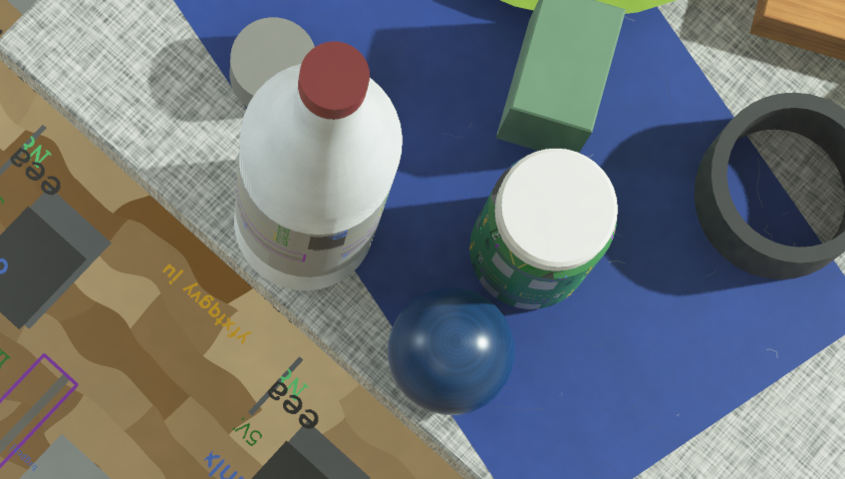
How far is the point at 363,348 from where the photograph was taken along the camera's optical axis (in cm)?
136.9

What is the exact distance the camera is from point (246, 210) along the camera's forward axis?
1.264m

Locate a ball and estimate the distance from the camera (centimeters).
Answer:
(450, 351), 130.6 centimeters

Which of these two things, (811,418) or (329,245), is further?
(811,418)

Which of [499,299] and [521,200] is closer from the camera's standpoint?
[521,200]

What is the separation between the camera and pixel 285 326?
1985mm

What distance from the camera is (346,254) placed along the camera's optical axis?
4.262 ft

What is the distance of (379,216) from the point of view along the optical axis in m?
1.275

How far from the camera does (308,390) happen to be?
6.487 ft

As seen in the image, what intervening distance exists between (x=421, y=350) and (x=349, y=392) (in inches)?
26.58

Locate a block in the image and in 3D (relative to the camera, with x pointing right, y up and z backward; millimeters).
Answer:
(561, 74), at (73, 86, -1339)

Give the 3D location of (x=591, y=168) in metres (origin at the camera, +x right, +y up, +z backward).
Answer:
(0.085, 0.036, -1.281)

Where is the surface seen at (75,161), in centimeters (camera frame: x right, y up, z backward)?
(-27.1, 6.1, -199.7)

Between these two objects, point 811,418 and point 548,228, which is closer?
point 548,228

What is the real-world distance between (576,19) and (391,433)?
2.270 feet

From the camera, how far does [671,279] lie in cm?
139.1

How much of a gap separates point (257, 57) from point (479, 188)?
0.462 feet

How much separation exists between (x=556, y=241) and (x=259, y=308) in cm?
74.3

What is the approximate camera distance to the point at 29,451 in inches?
76.73
